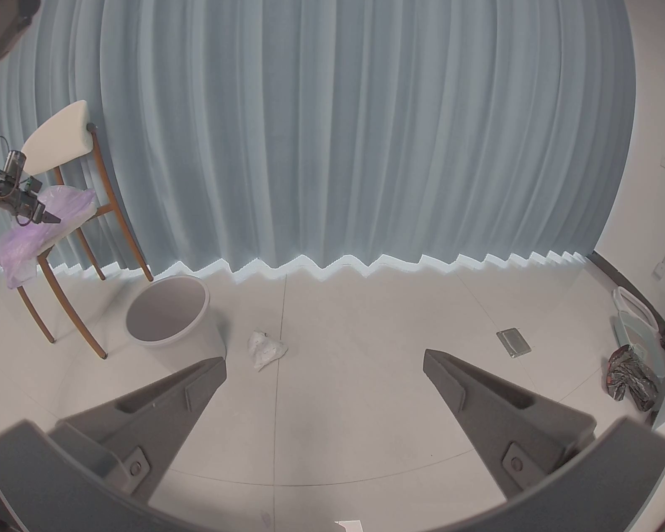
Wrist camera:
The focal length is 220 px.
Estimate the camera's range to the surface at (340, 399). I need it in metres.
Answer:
0.511 metres
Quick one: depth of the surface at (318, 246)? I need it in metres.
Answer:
0.857 metres
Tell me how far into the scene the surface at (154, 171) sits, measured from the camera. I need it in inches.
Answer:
25.2 inches
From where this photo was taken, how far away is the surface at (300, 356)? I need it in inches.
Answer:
24.0 inches
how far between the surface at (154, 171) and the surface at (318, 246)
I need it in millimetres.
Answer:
729 millimetres
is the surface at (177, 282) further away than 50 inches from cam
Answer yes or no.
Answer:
no
